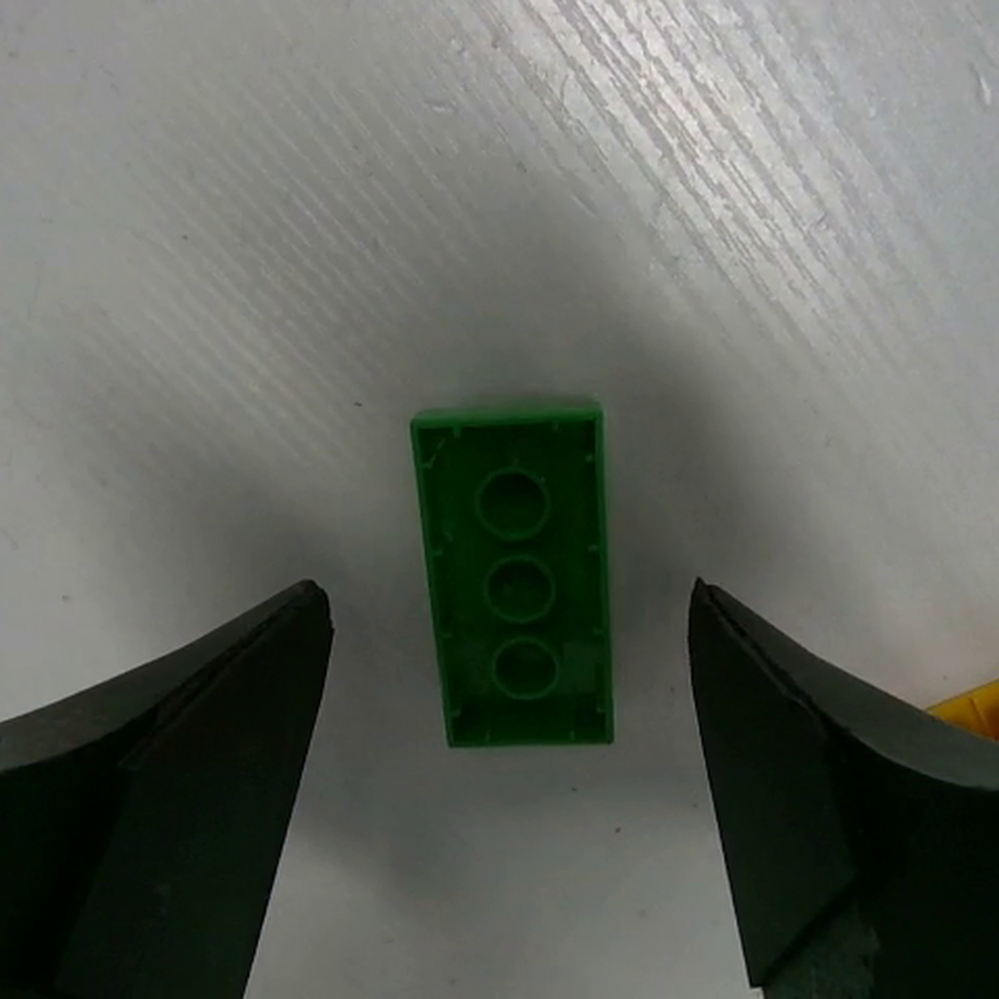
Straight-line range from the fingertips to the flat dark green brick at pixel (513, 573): 0.6 cm.
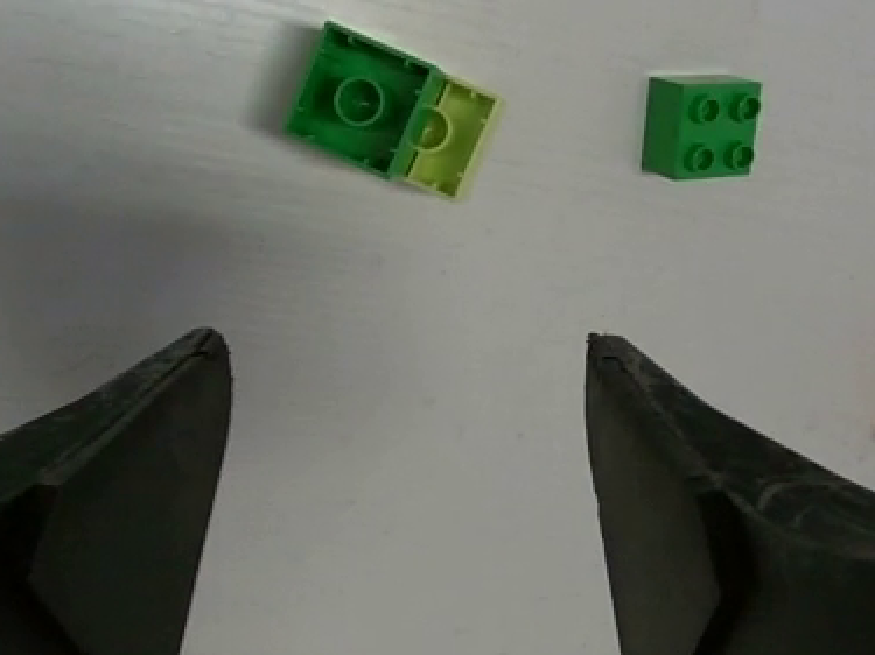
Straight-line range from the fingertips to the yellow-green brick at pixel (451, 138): 11.5 cm.
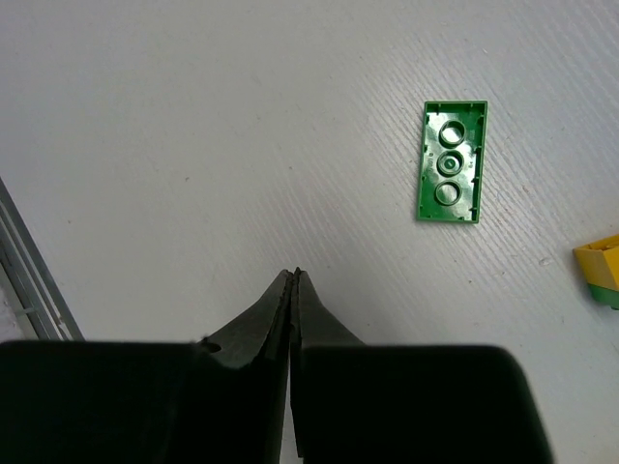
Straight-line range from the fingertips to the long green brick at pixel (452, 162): 11.6 cm.
